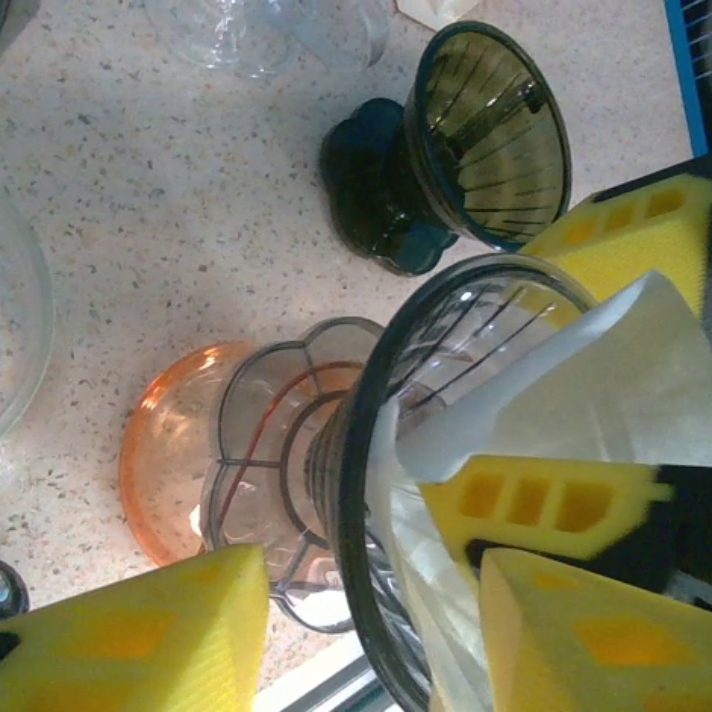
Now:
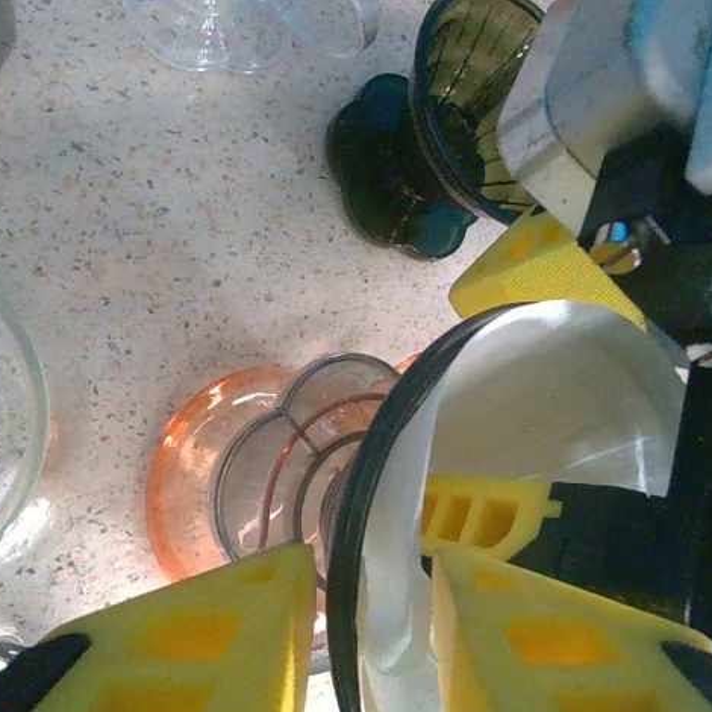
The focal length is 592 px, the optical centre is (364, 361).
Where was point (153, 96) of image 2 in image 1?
[163, 83]
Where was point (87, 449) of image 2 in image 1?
[56, 411]
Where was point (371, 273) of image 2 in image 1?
[350, 281]
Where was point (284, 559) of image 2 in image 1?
on the gripper
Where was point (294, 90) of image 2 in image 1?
[295, 100]
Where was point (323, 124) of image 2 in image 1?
[318, 136]
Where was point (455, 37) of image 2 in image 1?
[451, 70]
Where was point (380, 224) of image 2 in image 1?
[364, 235]
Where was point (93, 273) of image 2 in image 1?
[83, 240]
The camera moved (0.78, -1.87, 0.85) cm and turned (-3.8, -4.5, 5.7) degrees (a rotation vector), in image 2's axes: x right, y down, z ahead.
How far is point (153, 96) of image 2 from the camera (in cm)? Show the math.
In image 1: (163, 83)
Lens distortion: small
Corrected for the turn = (163, 83) rotated by (3.8, 4.5, -5.7) degrees = (179, 61)
Shift in y = 61 - 96 = -35 px
Pixels from centre = 61 - 361 = -300 px
Depth = (focal length × move down - pixels from centre × move ahead) / shift = (592 × (-1.87) - (-300) × 0.85) / (-35) = (-1107.04 - (-255)) / (-35) = -852.04 / (-35) = 24.3 cm
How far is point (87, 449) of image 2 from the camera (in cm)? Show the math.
In image 1: (56, 411)
Lens distortion: small
Corrected for the turn = (56, 411) rotated by (3.8, 4.5, -5.7) degrees = (118, 397)
Shift in y = 397 - 449 = -52 px
Pixels from centre = 397 - 361 = 36 px
Depth = (focal length × move down - pixels from centre × move ahead) / shift = (592 × (-1.87) - 36 × 0.85) / (-52) = (-1107.04 - 30.6) / (-52) = -1137.64 / (-52) = 21.9 cm
